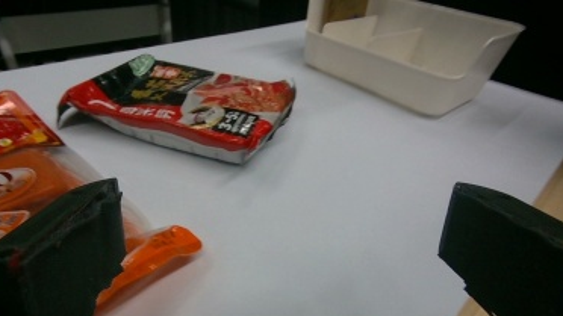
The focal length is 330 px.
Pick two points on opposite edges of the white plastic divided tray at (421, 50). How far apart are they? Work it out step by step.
Physical span ~ 22.6 cm
Edges: (307, 32), (490, 73)
Apparent span = sqrt((490 - 307)**2 + (73 - 32)**2) = 188 px
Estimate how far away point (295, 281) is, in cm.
19.5
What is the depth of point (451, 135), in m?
0.353
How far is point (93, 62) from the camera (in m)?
0.435
